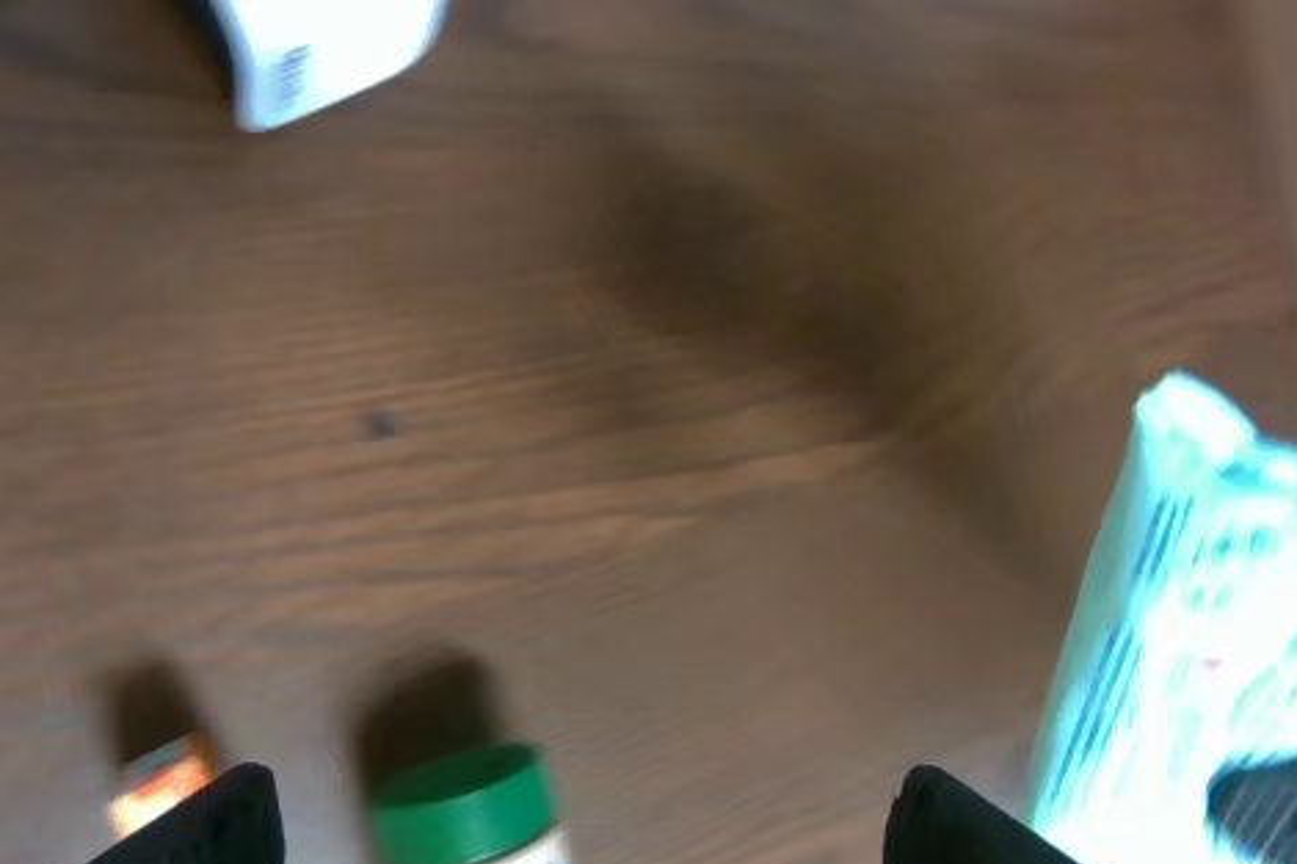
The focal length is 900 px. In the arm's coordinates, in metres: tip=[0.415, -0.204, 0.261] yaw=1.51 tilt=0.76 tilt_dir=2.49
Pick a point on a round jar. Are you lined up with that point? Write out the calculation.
Round jar: pixel (470, 843)
Where the gripper would land, going straight down: (232, 683)
Offset right in the image ≈ 0.070 m
Offset up in the image ≈ -0.050 m
Image right, in the arm's axes = (cos(yaw), sin(yaw)) = (cos(1.51), sin(1.51)) = (0.061, 0.998)
Image up, in the arm's axes = (-sin(yaw), cos(yaw)) = (-0.998, 0.061)
Move = offset right * image right + offset up * image up = 0.070 * (0.061, 0.998) + (-0.050) * (-0.998, 0.061) = (0.054, 0.067) m
New position = tip + move = (0.415, -0.204) + (0.054, 0.067) = (0.469, -0.137) m
Distance to move = sqrt(0.054^2 + 0.067^2) = 0.086 m
Lined up (within 0.02 m)? 0.086 >= 0.02, so no
